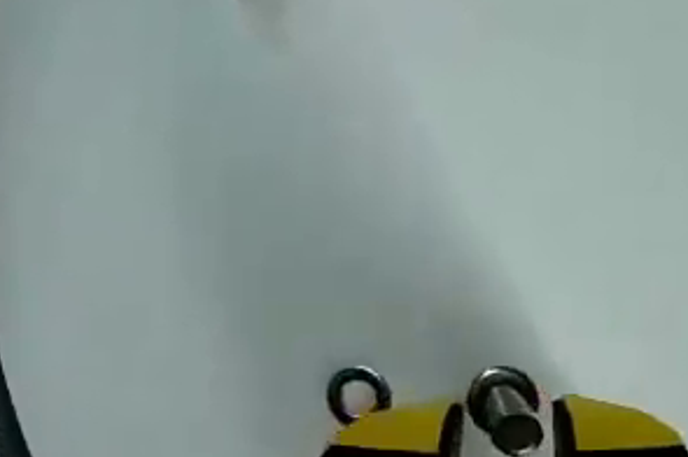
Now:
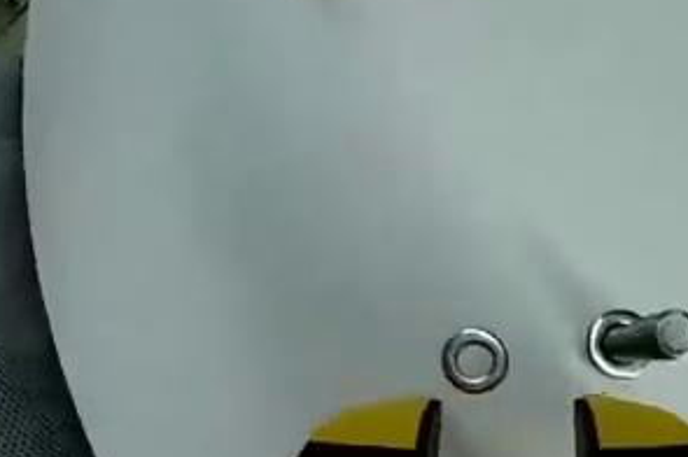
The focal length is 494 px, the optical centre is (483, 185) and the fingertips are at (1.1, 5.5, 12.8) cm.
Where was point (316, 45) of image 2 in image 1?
[243, 53]
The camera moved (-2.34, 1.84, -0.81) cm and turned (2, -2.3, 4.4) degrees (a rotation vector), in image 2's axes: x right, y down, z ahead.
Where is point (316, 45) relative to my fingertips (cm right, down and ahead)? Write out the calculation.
In image 1: (243, 53)
Lens distortion: too large to triangulate
Estimated depth: about 18.7 cm
Right of the camera: about -6.8 cm
Down from the camera: about -5.7 cm
Offset = (right, down, depth) - fingertips = (-6.8, -5.7, 18.7) - (1.1, 5.5, 12.8) = (-7.9, -11.2, 5.9) cm
Between the fingers? no
